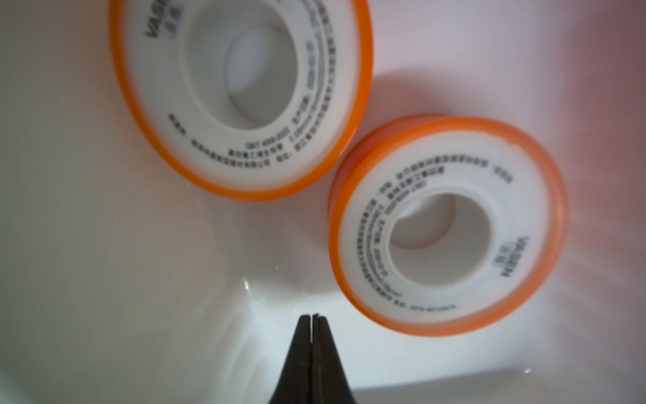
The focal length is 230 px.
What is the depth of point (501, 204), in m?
0.065
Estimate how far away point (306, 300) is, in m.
0.113
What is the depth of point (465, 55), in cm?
7.2
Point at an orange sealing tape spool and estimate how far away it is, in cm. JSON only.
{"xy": [245, 79], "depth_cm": 7.8}
